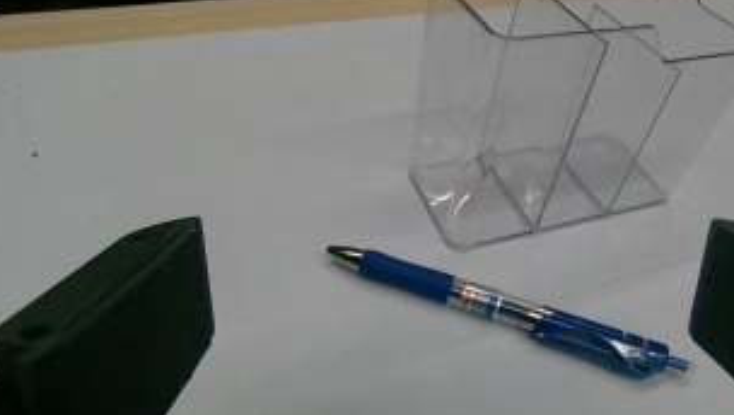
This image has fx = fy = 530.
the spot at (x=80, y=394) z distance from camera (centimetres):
6
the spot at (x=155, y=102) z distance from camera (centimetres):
31
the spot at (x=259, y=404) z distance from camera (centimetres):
18
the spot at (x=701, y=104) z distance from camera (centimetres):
22
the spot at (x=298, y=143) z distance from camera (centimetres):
29
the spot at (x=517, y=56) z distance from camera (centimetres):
18
